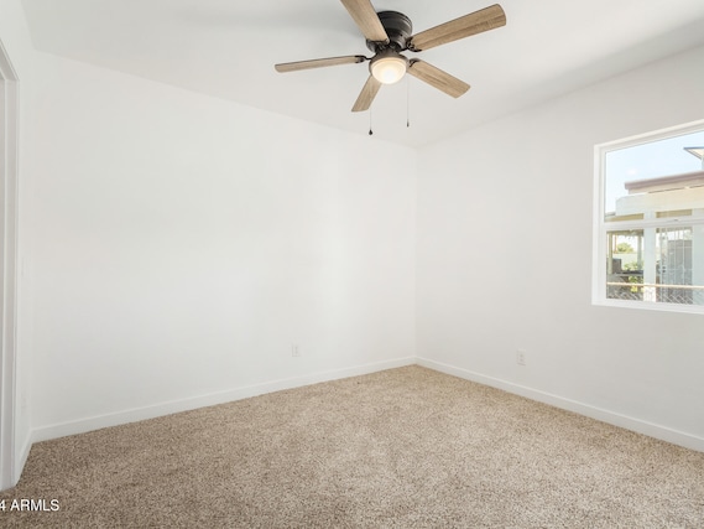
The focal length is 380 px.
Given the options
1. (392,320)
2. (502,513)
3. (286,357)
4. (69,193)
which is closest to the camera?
(502,513)

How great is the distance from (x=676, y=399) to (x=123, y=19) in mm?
4031

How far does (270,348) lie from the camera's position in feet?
11.1

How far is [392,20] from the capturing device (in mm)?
1962

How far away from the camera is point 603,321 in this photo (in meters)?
2.69

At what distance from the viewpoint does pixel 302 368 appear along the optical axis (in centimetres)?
355

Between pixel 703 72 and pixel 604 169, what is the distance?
765 millimetres

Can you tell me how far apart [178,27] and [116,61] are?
0.68 meters

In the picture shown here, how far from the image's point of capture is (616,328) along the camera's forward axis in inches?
103

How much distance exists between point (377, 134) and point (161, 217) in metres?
2.19

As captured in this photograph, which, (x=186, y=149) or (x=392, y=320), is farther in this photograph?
(x=392, y=320)

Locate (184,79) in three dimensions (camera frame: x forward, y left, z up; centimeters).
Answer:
(283, 122, 135)

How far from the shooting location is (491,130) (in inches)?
136

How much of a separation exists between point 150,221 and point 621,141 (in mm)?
3490

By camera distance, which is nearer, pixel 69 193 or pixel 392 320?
pixel 69 193

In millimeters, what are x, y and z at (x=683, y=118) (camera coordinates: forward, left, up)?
(2314, -2112, 929)

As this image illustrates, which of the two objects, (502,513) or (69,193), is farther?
(69,193)

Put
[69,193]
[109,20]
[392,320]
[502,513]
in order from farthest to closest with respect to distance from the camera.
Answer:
1. [392,320]
2. [69,193]
3. [109,20]
4. [502,513]

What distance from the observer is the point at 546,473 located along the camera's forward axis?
2021 millimetres

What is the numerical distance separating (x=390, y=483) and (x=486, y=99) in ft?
9.28

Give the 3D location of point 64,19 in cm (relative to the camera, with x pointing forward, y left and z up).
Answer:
(218, 160, 137)

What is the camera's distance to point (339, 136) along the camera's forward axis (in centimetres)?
376

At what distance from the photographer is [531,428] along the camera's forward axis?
258 centimetres
